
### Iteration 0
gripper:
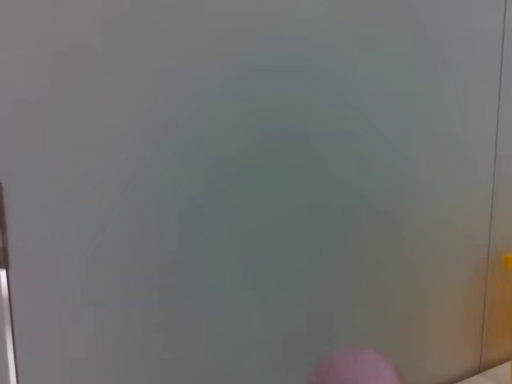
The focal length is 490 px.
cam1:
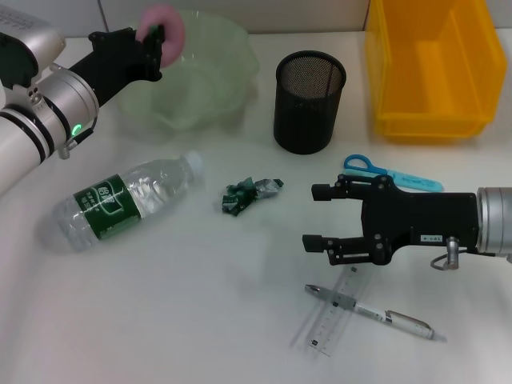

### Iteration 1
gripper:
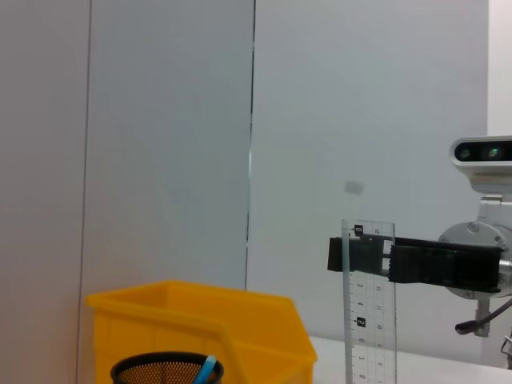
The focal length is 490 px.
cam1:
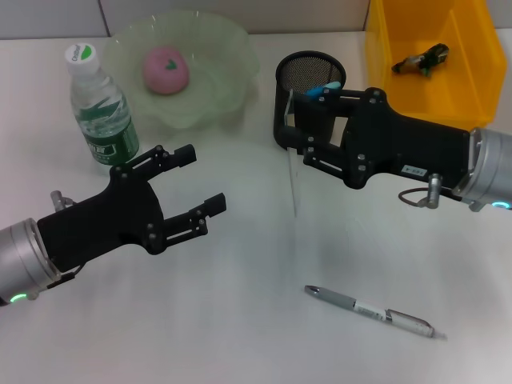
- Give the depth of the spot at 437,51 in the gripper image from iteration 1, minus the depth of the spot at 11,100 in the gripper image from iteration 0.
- 55.4 cm
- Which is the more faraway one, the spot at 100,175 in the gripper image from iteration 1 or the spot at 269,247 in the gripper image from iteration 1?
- the spot at 269,247 in the gripper image from iteration 1
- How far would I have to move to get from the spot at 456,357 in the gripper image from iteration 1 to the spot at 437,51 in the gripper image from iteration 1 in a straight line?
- 49.3 cm
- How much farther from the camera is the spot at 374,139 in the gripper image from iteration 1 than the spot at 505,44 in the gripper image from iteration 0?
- 41.1 cm
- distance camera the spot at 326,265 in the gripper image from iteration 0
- 36.6 cm
